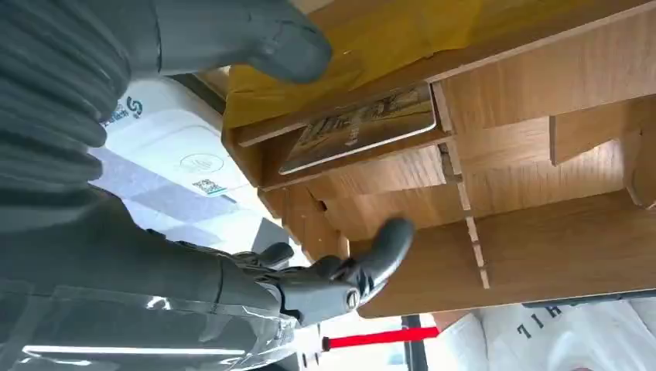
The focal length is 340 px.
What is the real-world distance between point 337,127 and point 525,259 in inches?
6.67

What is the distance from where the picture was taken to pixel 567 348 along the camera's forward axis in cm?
73.1

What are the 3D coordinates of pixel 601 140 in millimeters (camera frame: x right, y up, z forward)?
(147, 26, 178)

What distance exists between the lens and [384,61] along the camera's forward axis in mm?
142

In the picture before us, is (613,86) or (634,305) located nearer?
(613,86)

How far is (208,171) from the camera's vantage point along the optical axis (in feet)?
0.849

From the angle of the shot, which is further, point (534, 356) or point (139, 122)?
point (534, 356)

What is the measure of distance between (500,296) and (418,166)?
107mm

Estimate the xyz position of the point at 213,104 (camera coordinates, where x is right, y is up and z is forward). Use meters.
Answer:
(-0.072, 0.053, 0.211)

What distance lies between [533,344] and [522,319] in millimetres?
54

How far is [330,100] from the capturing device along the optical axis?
14.9 centimetres

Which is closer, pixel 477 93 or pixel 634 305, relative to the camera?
pixel 477 93

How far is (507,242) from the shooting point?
8.98 inches

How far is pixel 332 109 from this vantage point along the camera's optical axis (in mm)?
146

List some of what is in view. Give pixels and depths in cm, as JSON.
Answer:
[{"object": "wooden divider tray", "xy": [541, 100], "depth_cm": 15.1}, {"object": "thin printed card", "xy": [360, 128], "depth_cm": 11.9}]

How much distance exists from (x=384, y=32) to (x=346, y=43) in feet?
0.060

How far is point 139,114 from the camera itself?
199mm

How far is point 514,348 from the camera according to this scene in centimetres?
76.4
